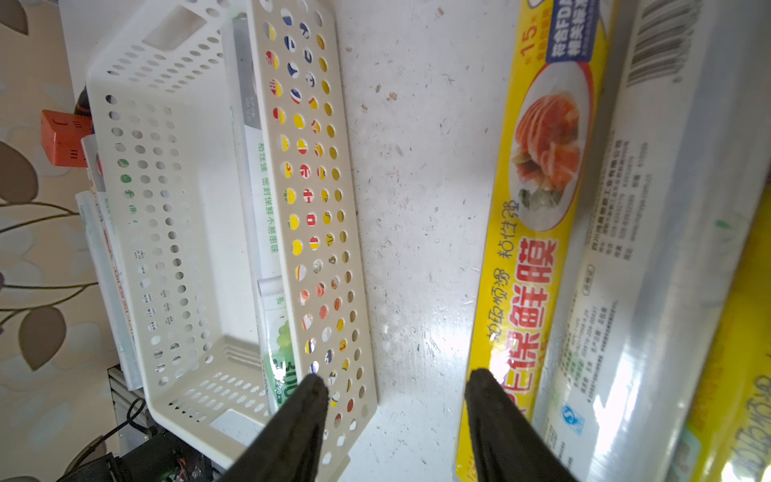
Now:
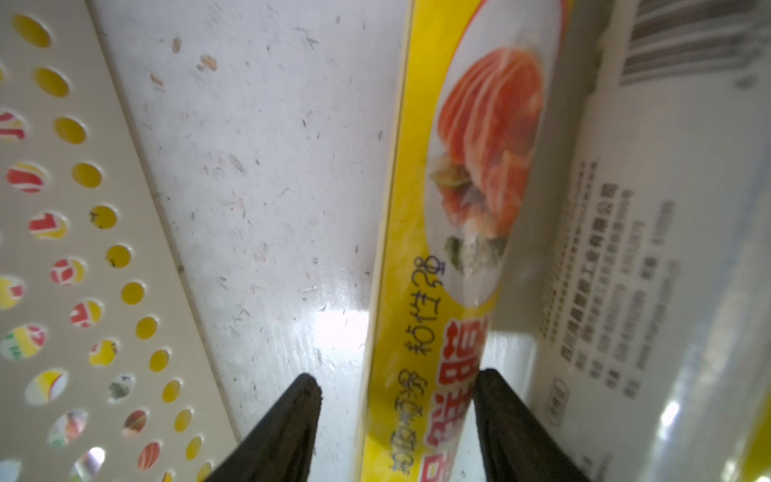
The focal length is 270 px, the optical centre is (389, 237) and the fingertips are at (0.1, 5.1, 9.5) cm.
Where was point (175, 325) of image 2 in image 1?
[352, 243]
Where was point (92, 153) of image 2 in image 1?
[336, 143]
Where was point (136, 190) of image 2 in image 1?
[345, 165]
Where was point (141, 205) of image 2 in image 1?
[346, 173]
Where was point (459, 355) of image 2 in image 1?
[530, 262]
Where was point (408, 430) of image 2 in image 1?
[498, 308]
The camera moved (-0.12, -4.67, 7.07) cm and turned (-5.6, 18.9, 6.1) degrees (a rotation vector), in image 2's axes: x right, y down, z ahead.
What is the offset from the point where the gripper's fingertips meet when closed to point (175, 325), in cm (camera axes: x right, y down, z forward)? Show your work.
In image 1: (352, 243)
Lens distortion: small
With the camera's turn undone = (352, 243) rotated by (5.6, -18.9, -6.1) degrees = (253, 225)
Parallax in y = 225 - 325 = -100 px
Pixels from centre = 225 - 237 = -12 px
Depth = (focal length · move down - pixels from centre · move ahead) / parallax = (270 · (-4.67) - (-12) · 7.07) / (-100) = (-1260.9 - (-84.84)) / (-100) = -1176.06 / (-100) = 11.8 cm
Right of the camera ≈ -9.4 cm
Down from the camera ≈ 3.6 cm
From the fingertips = (right, down, depth) - fingertips = (-9.4, 3.6, 11.8) - (0.1, 5.1, 9.5) = (-9.5, -1.5, 2.3) cm
Between the fingers? no
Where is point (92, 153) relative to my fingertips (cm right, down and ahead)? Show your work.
In image 1: (336, 143)
Lens distortion: small
With the camera's turn undone = (336, 143) rotated by (5.6, -18.9, -6.1) degrees = (214, 109)
Parallax in x = 214 - 92 = 122 px
Pixels from centre = 214 - 389 = -175 px
Depth = (focal length · move right - pixels from centre · move ahead) / parallax = (270 · (-0.12) - (-175) · 7.07) / 122 = (-32.4 - (-1237.25)) / 122 = 1204.85 / 122 = 9.9 cm
Right of the camera ≈ -11.0 cm
Down from the camera ≈ -2.9 cm
From the fingertips = (right, down, depth) - fingertips = (-11.0, -2.9, 9.9) - (0.1, 5.1, 9.5) = (-11.1, -8.0, 0.4) cm
Between the fingers? no
